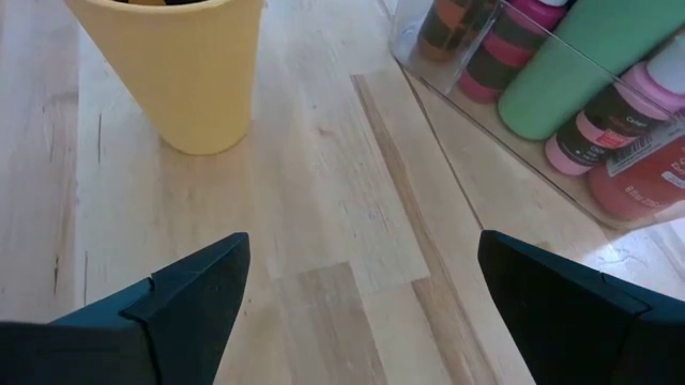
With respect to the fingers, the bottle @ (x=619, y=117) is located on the right.
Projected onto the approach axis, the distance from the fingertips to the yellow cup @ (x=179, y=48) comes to 0.045 metres.
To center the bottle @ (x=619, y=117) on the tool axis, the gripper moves 0.151 metres to the right and 0.026 metres up.
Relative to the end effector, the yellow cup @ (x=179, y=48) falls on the left.
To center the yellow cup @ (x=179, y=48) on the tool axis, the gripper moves 0.071 metres to the left and 0.060 metres up.
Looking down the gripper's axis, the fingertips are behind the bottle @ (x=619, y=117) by 0.108 metres.
